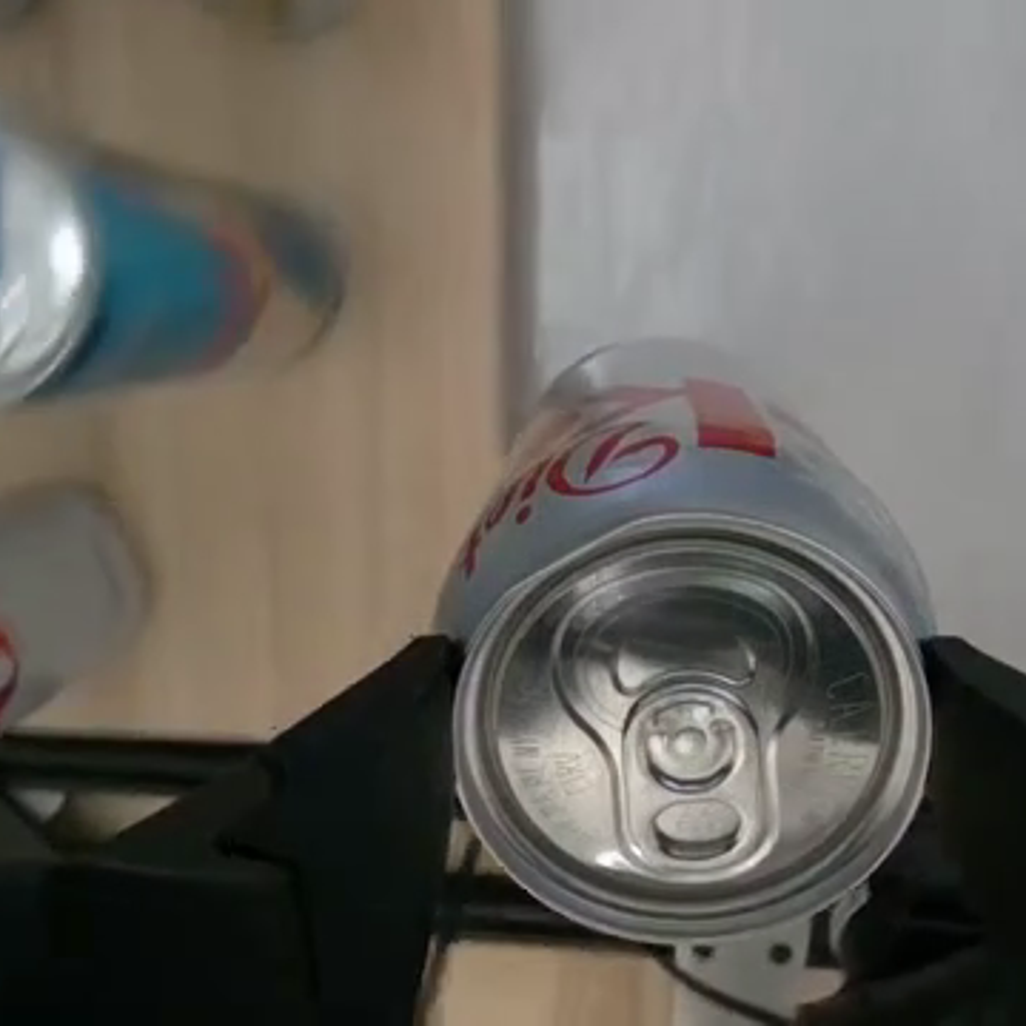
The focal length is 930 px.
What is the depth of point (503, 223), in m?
0.274
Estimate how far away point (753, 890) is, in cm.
10.6
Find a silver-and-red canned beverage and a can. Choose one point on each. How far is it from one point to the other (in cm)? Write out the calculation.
Silver-and-red canned beverage: pixel (688, 608), depth ≈ 10.0 cm
Can: pixel (21, 269), depth ≈ 15.8 cm
Difference across the image ≈ 12.2 cm
Depth difference = 15.8 - 10.0 = 5.8 cm
Straight-line distance = √(difference across the image² + depth difference²) = √(12.2² + 5.8²) = 13.5 cm
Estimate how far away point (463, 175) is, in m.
0.270
